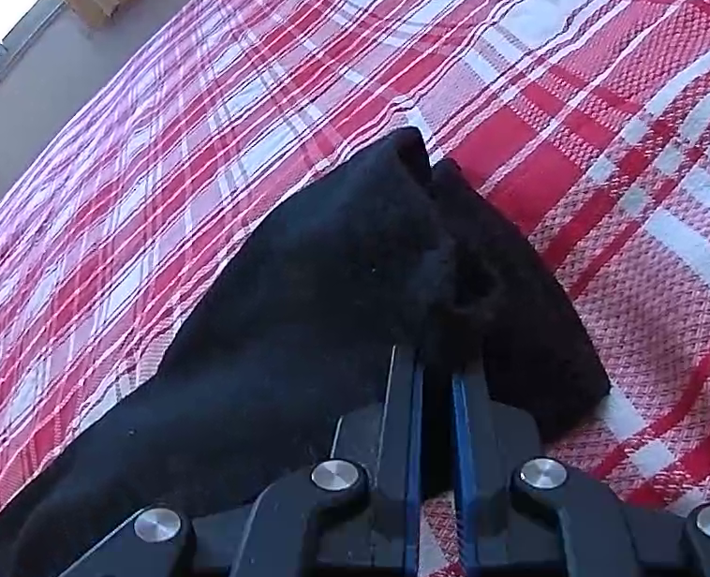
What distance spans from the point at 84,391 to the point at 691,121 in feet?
1.288

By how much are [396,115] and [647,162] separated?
161 millimetres

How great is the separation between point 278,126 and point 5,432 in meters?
0.390

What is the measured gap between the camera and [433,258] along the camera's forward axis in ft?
0.439

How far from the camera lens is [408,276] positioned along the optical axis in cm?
14.0

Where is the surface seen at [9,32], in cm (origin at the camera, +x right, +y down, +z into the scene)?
(-153.1, -101.7, 198.1)

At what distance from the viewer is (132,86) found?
1.044 metres

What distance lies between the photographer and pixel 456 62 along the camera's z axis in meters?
0.268

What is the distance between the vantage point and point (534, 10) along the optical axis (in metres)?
0.242

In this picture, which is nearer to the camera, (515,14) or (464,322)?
(464,322)

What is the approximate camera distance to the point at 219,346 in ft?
0.674

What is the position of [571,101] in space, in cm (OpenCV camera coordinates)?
(7.3, -6.2, 17.8)

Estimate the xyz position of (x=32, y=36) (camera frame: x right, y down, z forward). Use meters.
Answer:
(-1.408, -0.994, 1.998)

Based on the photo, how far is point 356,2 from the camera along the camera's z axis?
51.6cm

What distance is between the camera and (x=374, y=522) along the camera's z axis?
0.076 metres

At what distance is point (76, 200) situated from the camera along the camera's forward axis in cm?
74.5

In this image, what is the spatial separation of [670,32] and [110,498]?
28.0cm

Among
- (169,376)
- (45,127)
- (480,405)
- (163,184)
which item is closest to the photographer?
(480,405)

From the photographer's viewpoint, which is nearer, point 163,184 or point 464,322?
point 464,322

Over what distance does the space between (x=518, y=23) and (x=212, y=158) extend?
0.328 meters

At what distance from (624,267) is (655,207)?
0.058 feet

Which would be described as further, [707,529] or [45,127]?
[45,127]

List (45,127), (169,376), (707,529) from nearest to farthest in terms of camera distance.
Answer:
(707,529) < (169,376) < (45,127)
